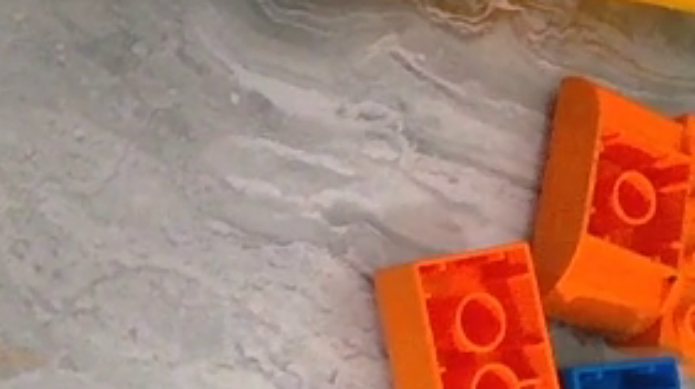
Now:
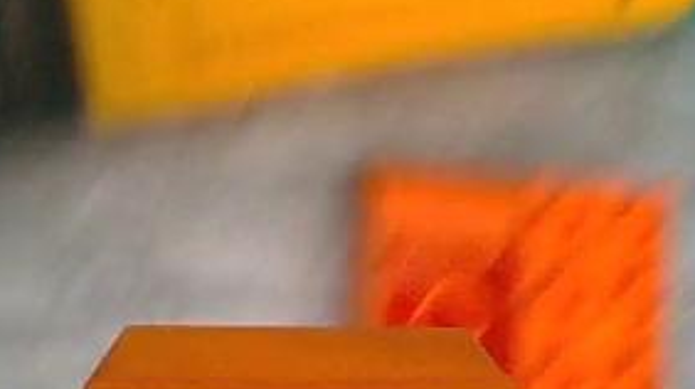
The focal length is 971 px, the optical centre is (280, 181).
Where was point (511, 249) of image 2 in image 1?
[671, 162]
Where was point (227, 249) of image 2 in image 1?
[462, 117]
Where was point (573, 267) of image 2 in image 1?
out of view
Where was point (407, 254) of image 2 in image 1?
[613, 139]
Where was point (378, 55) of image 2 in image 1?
out of view
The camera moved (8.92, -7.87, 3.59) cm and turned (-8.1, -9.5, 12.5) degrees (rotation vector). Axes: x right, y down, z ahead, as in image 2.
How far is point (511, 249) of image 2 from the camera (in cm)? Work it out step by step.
Same point in image 1: (671, 162)
Lens distortion: small
Without the rotation = (671, 162) rotated by (8.1, 9.5, -12.5) degrees = (852, -96)
Parallax in y = -96 - 249 = -345 px
Pixels from centre = -96 - 181 = -277 px
Depth = (focal length · move down - pixels from centre · move ahead) / parallax = (971 · (-7.87) - (-277) · 3.59) / (-345) = (-7641.77 - (-994.43)) / (-345) = -6647.34 / (-345) = 19.3 cm
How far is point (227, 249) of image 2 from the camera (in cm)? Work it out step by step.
Same point in image 1: (462, 117)
Lens distortion: small
Without the rotation = (462, 117) rotated by (8.1, 9.5, -12.5) degrees = (605, -88)
Parallax in x = 605 - 227 = 378 px
Pixels from centre = 605 - 280 = 325 px
Depth = (focal length · move right - pixels from centre · move ahead) / parallax = (971 · 8.92 - 325 · 3.59) / 378 = (8661.32 - 1166.75) / 378 = 7494.57 / 378 = 19.8 cm
